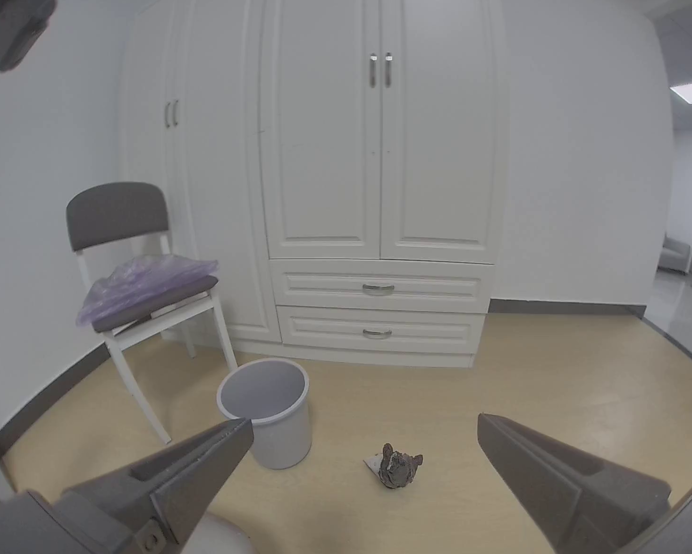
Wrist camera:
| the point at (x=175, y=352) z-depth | 105.3 cm |
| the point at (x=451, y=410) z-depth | 69.9 cm |
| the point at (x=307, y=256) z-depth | 85.2 cm |
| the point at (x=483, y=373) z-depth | 85.4 cm |
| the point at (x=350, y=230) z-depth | 79.8 cm |
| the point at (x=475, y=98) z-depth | 59.1 cm |
